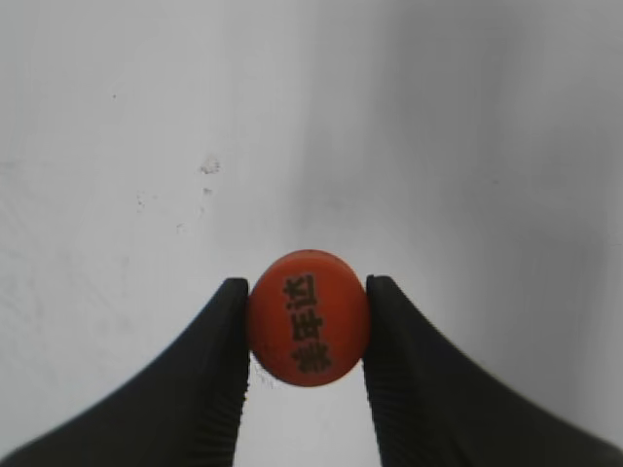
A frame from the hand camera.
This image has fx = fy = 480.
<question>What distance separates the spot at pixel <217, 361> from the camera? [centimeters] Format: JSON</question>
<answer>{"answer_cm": 8.2}</answer>
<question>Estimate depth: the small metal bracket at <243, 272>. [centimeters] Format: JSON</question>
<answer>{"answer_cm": null}</answer>
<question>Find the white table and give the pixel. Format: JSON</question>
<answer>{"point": [147, 145]}</answer>
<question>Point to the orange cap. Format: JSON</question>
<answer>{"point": [309, 317]}</answer>
